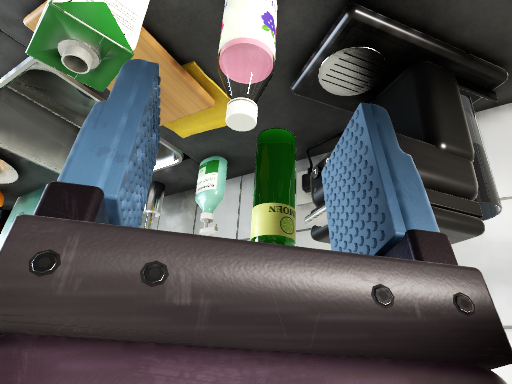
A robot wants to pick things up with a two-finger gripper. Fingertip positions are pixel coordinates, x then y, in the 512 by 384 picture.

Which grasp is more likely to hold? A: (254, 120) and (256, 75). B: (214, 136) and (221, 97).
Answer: A

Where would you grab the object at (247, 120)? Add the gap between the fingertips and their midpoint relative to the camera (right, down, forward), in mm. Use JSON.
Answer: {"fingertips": [[218, 96], [268, 101]], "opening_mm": 54, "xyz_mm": [-13, -98, 377]}

